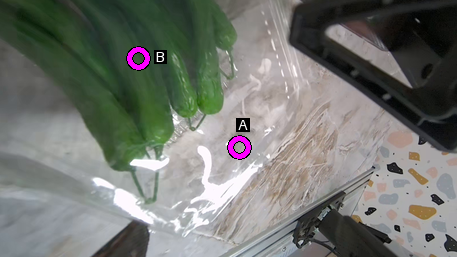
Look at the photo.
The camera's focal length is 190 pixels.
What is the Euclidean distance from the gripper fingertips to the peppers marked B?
0.097 meters.

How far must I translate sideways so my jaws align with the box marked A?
Left by 0.004 meters.

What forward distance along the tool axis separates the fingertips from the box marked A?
0.117 meters.

